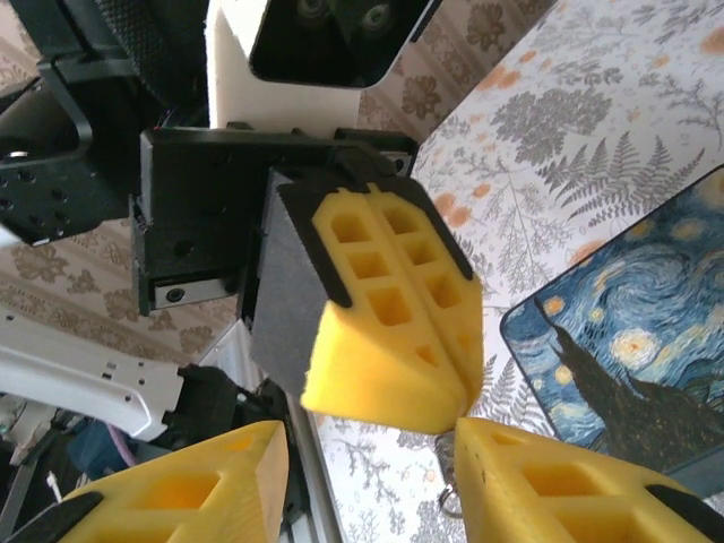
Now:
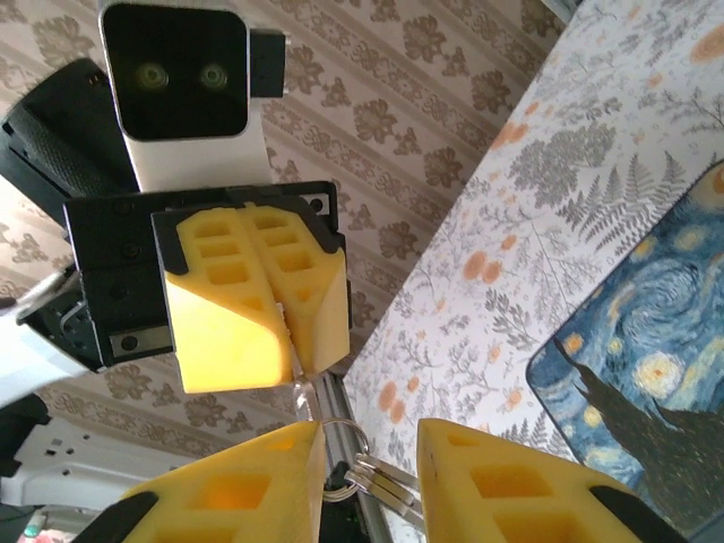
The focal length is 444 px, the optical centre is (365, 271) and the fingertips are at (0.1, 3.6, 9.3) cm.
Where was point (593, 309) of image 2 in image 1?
[579, 277]
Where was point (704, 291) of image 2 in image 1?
[692, 281]
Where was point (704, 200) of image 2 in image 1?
[708, 196]
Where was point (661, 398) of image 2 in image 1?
[633, 369]
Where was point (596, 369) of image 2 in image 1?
[574, 333]
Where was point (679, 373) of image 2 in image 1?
[654, 350]
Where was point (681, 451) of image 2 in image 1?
[644, 417]
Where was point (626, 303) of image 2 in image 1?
[613, 278]
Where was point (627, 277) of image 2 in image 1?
[619, 254]
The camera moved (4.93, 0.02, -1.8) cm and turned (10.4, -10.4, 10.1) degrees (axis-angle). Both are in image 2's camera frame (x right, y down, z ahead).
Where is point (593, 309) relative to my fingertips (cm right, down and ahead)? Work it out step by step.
Match in image 1: (579, 277)
Lens distortion: small
Corrected for the turn = (579, 277) rotated by (-10.4, 10.4, -10.1) degrees = (697, 313)
Parallax in x = 697 - 593 = 104 px
Pixels from centre = 697 - 365 = 332 px
Depth = (focal length * move right - pixels from centre * move ahead) / parallax = (444 * 4.93 - 332 * (-1.8)) / 104 = (2188.92 - (-597.6)) / 104 = 2786.52 / 104 = 26.8 cm
Right of the camera = (x - centre x) * depth / focal length = (593 - 365) * 26.8 / 444 = 13.8 cm
Down from the camera = (y - centre y) * depth / focal length = (309 - 271) * 26.8 / 444 = 2.3 cm
Offset = (right, down, depth) - fingertips = (13.8, 2.3, 26.8) - (0.1, 3.6, 9.3) = (13.7, -1.3, 17.5) cm
Would closing now pinch that exact spot? no
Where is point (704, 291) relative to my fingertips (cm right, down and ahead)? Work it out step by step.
Match in image 1: (692, 281)
Lens distortion: small
Corrected for the turn = (692, 281) rotated by (-10.4, 10.4, -10.1) degrees = (845, 295)
Parallax in x = 845 - 704 = 141 px
Pixels from centre = 845 - 365 = 480 px
Depth = (focal length * move right - pixels from centre * move ahead) / parallax = (444 * 4.93 - 480 * (-1.8)) / 141 = (2188.92 - (-864)) / 141 = 3052.92 / 141 = 21.7 cm
Right of the camera ~ 16.9 cm
Down from the camera ~ 1.0 cm
Offset = (right, down, depth) - fingertips = (16.9, 1.0, 21.7) - (0.1, 3.6, 9.3) = (16.8, -2.6, 12.4) cm
Would closing now pinch that exact spot? no
